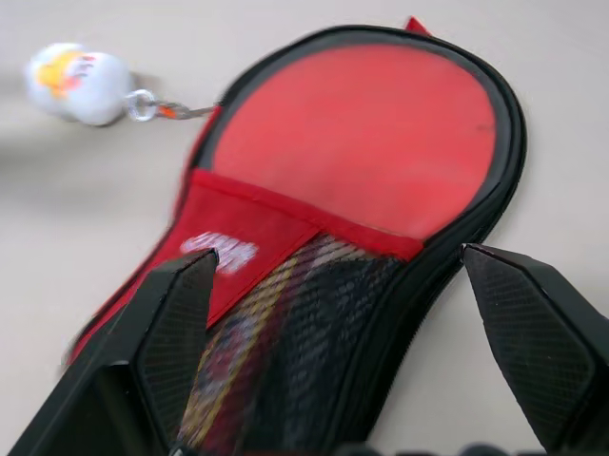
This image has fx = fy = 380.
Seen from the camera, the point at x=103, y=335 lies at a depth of six centimetres.
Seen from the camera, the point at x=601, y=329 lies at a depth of six centimetres.
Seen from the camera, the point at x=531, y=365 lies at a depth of seven centimetres.
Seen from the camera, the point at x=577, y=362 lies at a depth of six centimetres.
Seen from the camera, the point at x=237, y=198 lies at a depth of nineteen centimetres.
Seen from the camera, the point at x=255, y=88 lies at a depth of twenty-four centimetres.
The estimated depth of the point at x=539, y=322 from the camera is seven centimetres.
